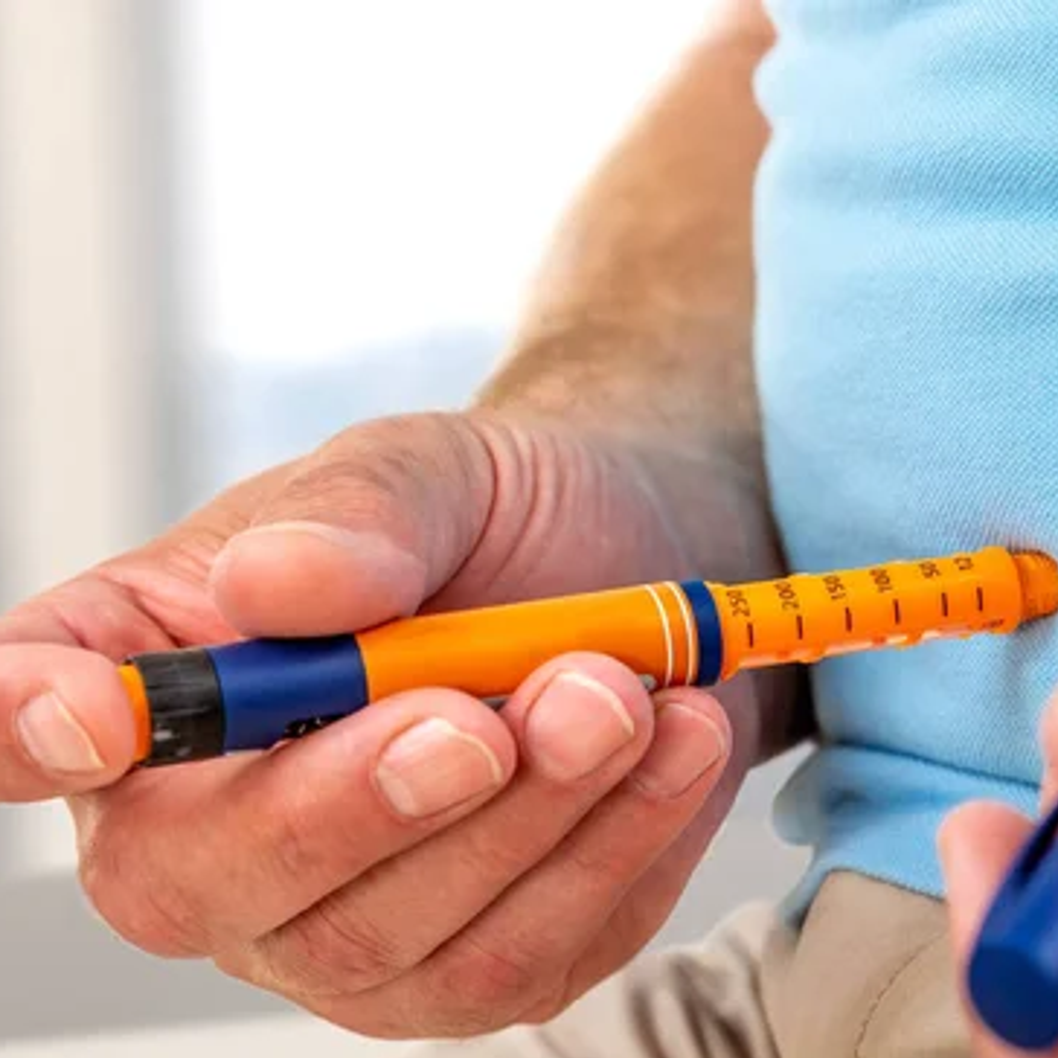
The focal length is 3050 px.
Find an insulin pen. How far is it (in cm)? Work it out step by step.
Location: (585, 620)
Endpoints: (132, 699), (1056, 576)
Size in pixels = sqrt((1056 - 132)**2 + (699 - 576)**2) = 932 px
Actual size ~ 15.0 cm
Distance = focal length * actual size / size in pixels = 3050 * 15.0 / 932 = 49.1 cm
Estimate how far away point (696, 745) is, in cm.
49.8
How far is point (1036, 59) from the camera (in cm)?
52.5
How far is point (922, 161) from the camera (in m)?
0.543
